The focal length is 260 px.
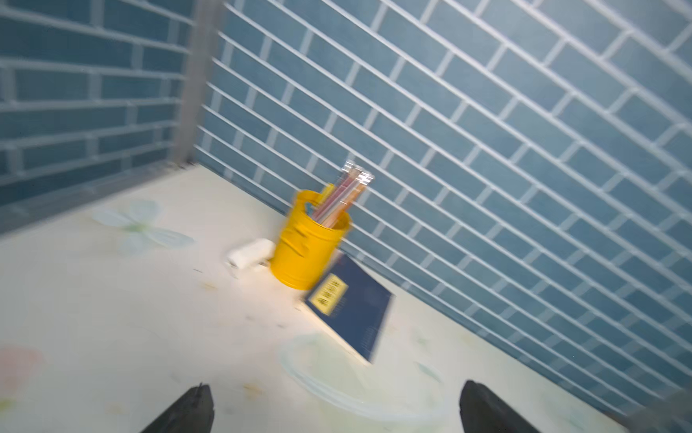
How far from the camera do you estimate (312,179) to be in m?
0.556

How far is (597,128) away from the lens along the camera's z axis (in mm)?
453

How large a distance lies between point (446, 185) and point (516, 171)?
0.387 ft

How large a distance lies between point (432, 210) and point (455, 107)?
0.177m

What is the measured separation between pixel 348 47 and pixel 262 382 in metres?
0.482

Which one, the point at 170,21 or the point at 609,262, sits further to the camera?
the point at 609,262

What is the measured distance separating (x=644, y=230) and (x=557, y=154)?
0.215 m

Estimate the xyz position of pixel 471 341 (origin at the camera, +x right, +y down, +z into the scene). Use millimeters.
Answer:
(271, 256, 567)

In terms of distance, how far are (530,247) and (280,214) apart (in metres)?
0.508

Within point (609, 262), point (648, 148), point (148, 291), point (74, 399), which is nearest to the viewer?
point (74, 399)

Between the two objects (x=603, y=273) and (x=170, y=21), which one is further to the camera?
(x=603, y=273)

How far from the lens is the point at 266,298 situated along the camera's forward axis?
1.182 ft

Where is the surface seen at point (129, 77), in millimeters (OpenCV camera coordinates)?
(-321, -191, 393)

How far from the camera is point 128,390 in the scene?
20.7cm

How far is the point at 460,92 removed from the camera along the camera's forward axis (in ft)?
1.522

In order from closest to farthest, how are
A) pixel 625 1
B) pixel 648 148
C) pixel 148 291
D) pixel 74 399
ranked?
pixel 74 399, pixel 148 291, pixel 625 1, pixel 648 148

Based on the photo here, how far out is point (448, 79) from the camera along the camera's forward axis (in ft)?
1.510

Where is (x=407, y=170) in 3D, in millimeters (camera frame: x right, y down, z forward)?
(117, -80, 522)

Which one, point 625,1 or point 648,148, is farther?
point 648,148

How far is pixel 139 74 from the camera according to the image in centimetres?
40.8

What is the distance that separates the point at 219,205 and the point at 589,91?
62.1 centimetres

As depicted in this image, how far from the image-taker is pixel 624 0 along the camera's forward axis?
400mm

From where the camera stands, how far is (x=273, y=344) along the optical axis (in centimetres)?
31.2
